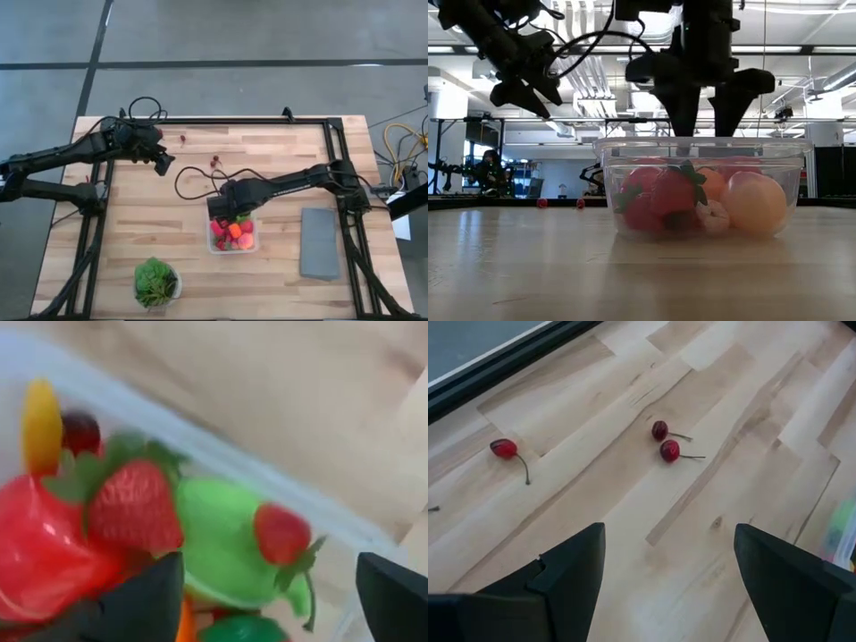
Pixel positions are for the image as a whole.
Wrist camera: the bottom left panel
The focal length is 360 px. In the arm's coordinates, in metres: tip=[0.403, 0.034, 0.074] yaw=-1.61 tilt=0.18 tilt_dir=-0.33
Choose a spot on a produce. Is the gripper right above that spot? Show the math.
Produce: pixel (132, 542)
Spot straight below the gripper: (270, 539)
Error right in the picture ≈ -0.051 m
Error up in the picture ≈ 0.001 m
Picture right, in the arm's axes = (cos(yaw), sin(yaw)) = (cos(-1.61), sin(-1.61)) = (-0.039, -0.999)
Picture up, in the arm's axes = (-sin(yaw), cos(yaw)) = (0.999, -0.039)
Move = error right * picture right + error up * picture up = -0.051 * (-0.039, -0.999) + 0.001 * (0.999, -0.039) = (0.003, 0.051) m
Goal = tip + move = (0.403, 0.034) + (0.003, 0.051) = (0.406, 0.085) m
Length of the move = sqrt(0.003^2 + 0.051^2) = 0.051 m
Lined up (within 0.02 m)? 0.051 >= 0.02, so no
